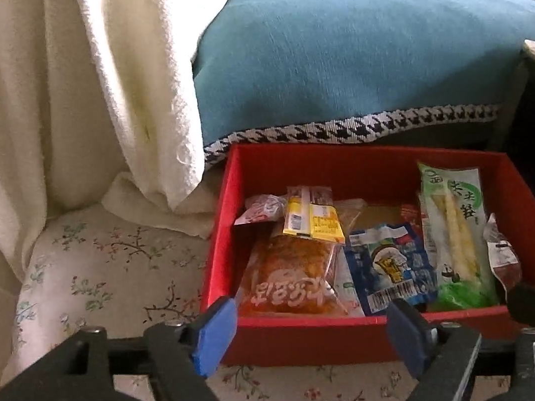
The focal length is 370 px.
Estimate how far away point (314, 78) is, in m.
0.30
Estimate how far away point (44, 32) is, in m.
0.20
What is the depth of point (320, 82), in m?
0.31
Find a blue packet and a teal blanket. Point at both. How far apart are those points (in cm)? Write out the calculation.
Blue packet: pixel (387, 258), depth ≈ 31.0 cm
Teal blanket: pixel (334, 42), depth ≈ 30.2 cm
Gap in the image plane ≈ 19.5 cm
Depth gap = 31.0 − 30.2 = 0.8 cm
Straight-line distance = √(gap in the image plane² + depth gap²) = √(19.5² + 0.8²) = 19.5 cm
